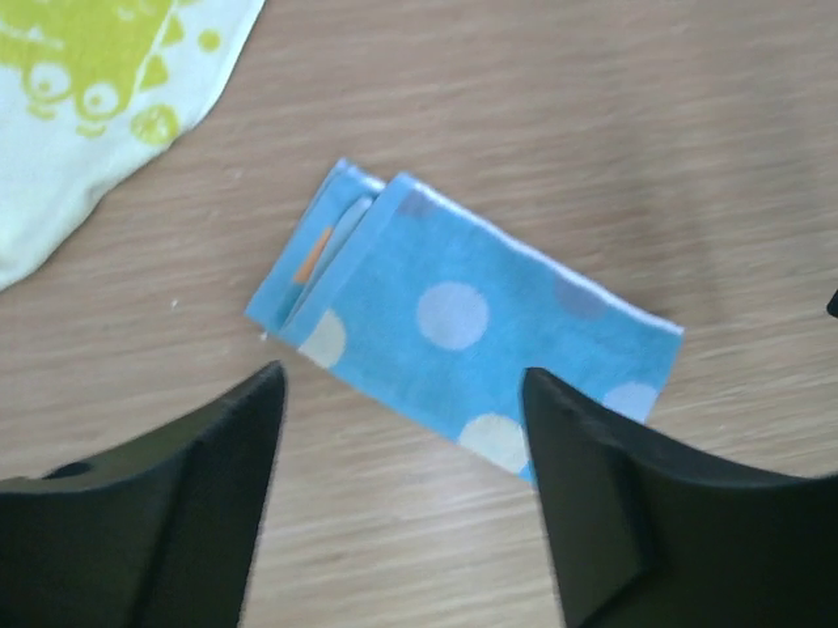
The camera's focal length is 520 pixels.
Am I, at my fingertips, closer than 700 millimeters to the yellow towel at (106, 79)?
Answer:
Yes
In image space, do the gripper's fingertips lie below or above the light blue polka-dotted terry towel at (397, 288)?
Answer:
The gripper's fingertips appear below the light blue polka-dotted terry towel at (397, 288) in the picture.
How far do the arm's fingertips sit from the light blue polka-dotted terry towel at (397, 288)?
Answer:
18.5 centimeters in a straight line.
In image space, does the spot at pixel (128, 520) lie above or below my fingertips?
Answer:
In the image, the spot at pixel (128, 520) is below the fingertips.
